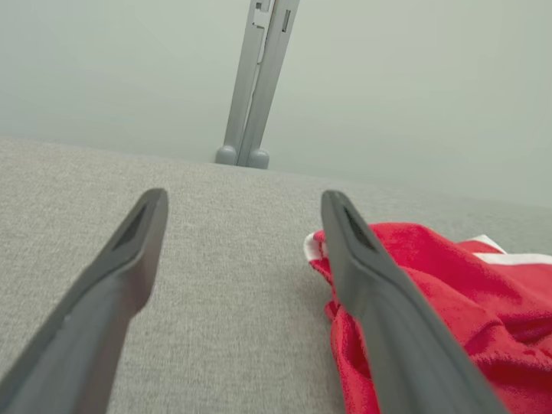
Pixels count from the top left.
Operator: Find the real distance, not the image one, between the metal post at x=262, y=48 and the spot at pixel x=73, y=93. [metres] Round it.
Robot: Straight line: 0.34m.
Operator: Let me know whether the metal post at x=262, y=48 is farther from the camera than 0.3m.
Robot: yes
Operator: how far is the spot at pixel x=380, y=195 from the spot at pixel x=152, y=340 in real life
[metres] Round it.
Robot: I get 0.31m.
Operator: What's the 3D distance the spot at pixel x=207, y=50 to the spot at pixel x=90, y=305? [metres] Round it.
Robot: roughly 0.62m
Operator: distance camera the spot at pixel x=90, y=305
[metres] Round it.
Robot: 0.07m, roughly.
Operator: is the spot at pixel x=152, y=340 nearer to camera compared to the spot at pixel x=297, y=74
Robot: yes
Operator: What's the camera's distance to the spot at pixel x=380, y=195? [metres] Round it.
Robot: Its depth is about 0.44m.
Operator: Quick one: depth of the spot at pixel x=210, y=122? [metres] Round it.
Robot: That's 0.68m.
